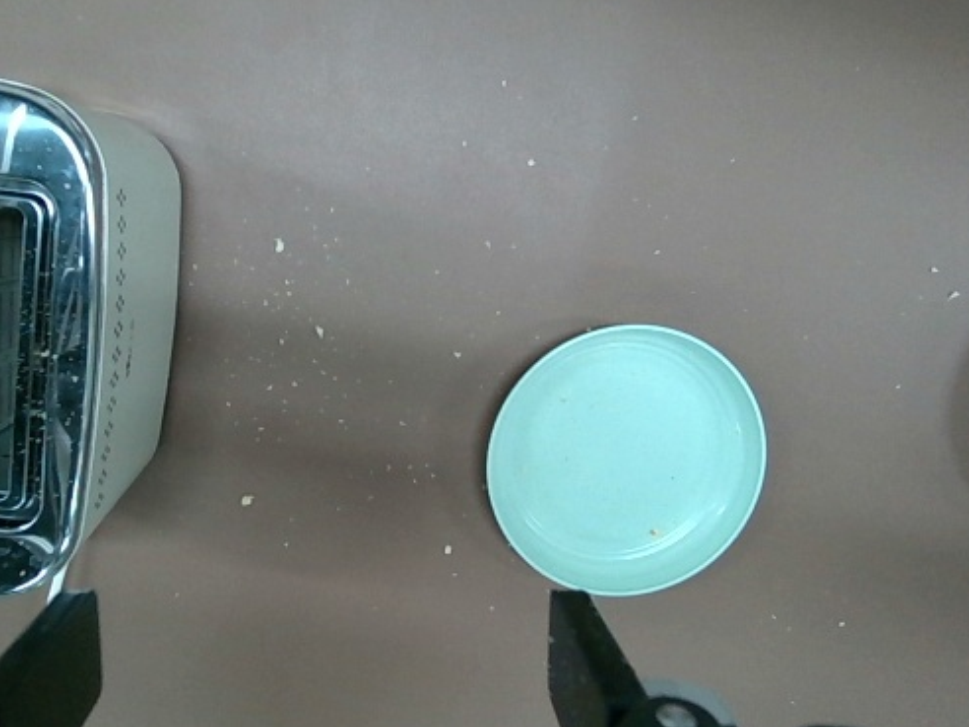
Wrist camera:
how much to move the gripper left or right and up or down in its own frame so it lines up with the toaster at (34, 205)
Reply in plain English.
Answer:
The alignment correction needed for the toaster at (34, 205) in gripper coordinates is 14.1 centimeters left and 9.6 centimeters up.
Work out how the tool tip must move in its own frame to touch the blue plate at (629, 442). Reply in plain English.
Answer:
Shift 19.3 centimeters right, 6.1 centimeters down and 38.1 centimeters forward.
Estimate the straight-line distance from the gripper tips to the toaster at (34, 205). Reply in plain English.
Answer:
Distance from the fingertips to the toaster: 25.1 centimeters.
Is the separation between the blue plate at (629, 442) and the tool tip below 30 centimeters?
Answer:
No.
